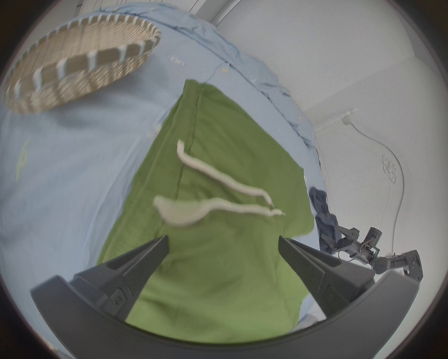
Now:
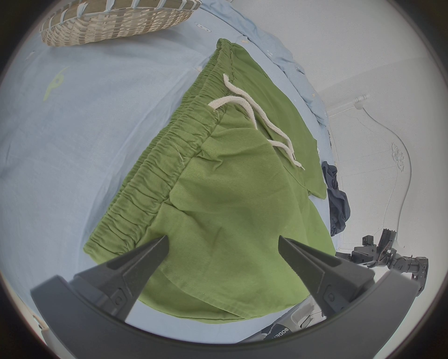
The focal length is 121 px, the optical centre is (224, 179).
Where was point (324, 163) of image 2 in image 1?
[312, 190]
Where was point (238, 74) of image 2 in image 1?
[201, 131]
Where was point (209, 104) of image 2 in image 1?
[154, 199]
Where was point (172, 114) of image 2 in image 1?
[123, 203]
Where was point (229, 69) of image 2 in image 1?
[188, 129]
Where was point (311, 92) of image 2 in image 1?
[297, 116]
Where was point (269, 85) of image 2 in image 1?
[245, 127]
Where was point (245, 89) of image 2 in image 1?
[206, 154]
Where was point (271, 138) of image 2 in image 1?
[239, 203]
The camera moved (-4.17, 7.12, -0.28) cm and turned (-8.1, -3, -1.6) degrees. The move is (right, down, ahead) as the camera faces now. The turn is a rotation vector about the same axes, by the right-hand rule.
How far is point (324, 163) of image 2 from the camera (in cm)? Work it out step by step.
Match in image 1: (312, 190)
Lens distortion: too large to triangulate
Estimated depth ≈ 46.1 cm
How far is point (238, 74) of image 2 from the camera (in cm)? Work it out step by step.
Match in image 1: (201, 131)
Lens distortion: too large to triangulate
Estimated depth ≈ 14.4 cm
